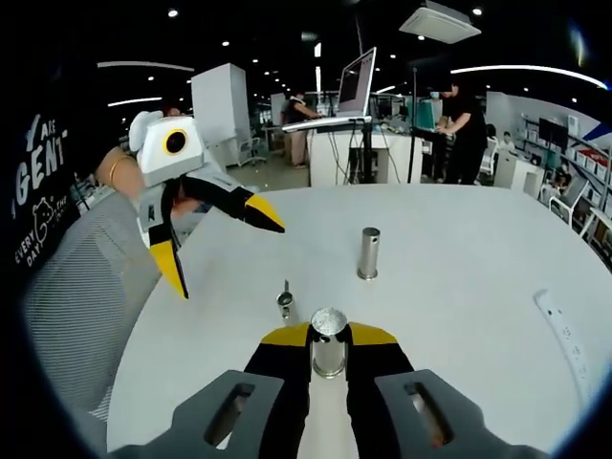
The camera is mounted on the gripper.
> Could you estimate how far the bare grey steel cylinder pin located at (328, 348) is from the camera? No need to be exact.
11 cm
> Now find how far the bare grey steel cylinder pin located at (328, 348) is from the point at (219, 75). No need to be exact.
457 cm
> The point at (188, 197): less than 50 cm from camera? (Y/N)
Y
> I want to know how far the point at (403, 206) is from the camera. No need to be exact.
41 cm
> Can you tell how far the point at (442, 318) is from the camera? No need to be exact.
18 cm
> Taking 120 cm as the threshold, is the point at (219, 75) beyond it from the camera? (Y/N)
Y
